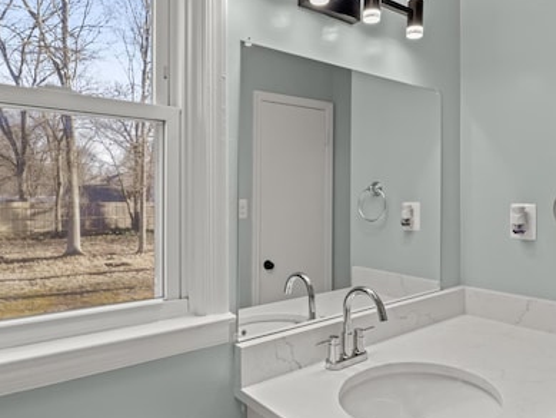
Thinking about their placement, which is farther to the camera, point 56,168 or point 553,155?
point 553,155

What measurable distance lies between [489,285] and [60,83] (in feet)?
5.65

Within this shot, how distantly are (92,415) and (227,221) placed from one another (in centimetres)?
55

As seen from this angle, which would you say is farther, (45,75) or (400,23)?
(400,23)

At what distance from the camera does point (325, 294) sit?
1.50 m

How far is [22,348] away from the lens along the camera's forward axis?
0.99 meters

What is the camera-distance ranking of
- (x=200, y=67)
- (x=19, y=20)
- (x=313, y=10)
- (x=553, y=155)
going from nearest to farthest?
1. (x=19, y=20)
2. (x=200, y=67)
3. (x=313, y=10)
4. (x=553, y=155)

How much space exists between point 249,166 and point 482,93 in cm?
117

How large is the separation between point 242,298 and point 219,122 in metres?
0.49

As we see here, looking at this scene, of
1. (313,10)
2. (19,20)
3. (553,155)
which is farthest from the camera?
(553,155)

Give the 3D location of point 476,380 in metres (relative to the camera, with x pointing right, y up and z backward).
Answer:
(0.57, -0.49, -1.32)

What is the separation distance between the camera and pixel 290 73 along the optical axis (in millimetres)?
1397

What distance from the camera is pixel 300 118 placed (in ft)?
4.71

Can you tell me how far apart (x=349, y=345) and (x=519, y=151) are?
1045mm

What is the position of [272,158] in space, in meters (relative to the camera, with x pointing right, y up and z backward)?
(-0.02, 0.15, -1.36)

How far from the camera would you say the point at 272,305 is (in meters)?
1.36

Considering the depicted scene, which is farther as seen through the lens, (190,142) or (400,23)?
(400,23)

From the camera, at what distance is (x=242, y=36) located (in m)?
1.27

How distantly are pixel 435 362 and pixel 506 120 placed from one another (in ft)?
3.35

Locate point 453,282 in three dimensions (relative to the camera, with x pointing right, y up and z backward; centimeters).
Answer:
(75, -31, -195)

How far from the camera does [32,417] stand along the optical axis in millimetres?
962

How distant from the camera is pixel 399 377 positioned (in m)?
1.40

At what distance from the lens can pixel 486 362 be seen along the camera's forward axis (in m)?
1.41
